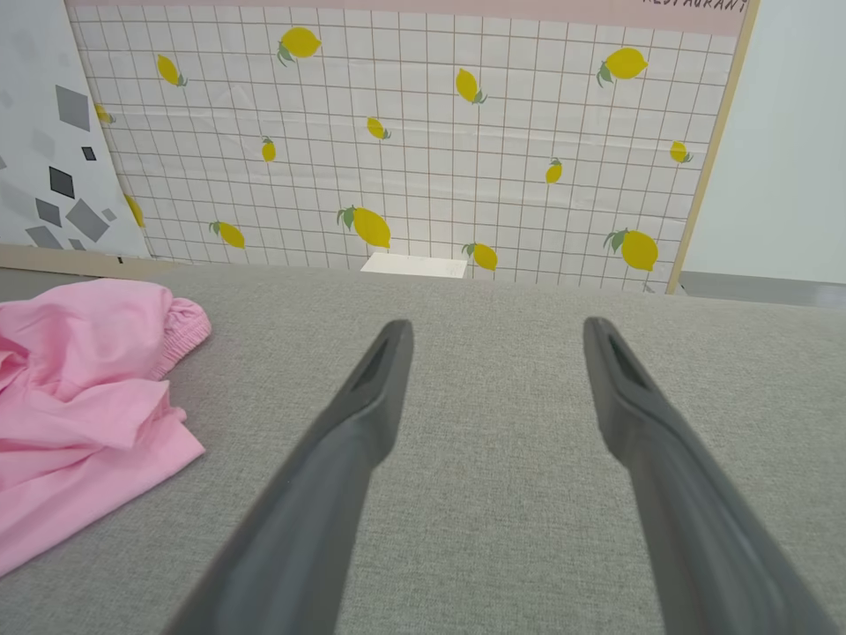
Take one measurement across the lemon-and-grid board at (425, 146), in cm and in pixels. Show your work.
Actual size ≈ 124.7 cm
Endpoints: (110, 146), (708, 146)
Size in pixels = 708 - 110 = 598 px
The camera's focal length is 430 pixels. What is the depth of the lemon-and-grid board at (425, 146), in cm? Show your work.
Depth = focal length × actual size / size in pixels = 430 × 124.7 / 598 = 89.7 cm
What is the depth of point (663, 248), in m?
0.907
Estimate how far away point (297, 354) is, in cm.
32.3
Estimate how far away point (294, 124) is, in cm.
85.0
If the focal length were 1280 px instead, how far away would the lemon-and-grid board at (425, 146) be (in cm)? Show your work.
Depth = focal length × actual size / size in pixels = 1280 × 124.7 / 598 = 266.9 cm
